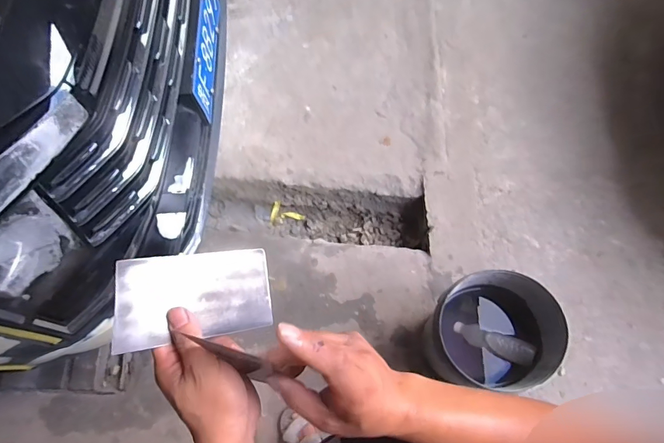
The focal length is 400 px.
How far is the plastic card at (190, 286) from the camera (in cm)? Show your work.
Edges: (113, 311), (270, 293)
True span ≈ 13.7 cm
Span in pixels = √((270 - 113)² + (311 - 293)²) = 158 px
Depth = focal length · true span / span in pixels = 400 · 13.7 / 158 = 34.7 cm
